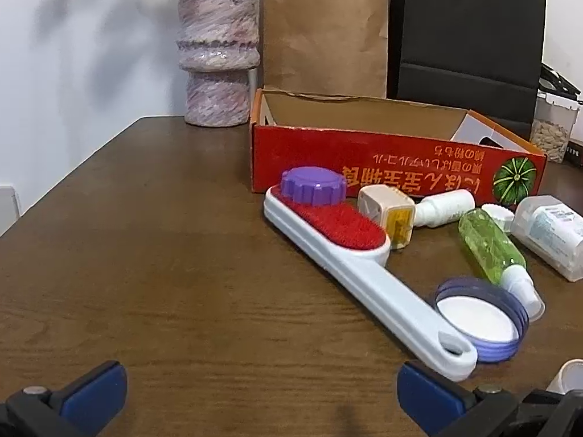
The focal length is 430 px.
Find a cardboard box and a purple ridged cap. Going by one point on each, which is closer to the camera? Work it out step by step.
Cardboard box: pixel (415, 148), depth ≈ 38.2 cm
Purple ridged cap: pixel (317, 186), depth ≈ 31.8 cm
Comparison: 31.8 < 38.2
Closer to the camera: purple ridged cap
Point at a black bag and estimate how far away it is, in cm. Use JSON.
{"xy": [466, 22], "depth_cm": 52.5}
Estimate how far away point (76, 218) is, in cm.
36.3
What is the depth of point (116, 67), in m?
0.700
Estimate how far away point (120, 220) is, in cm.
36.0
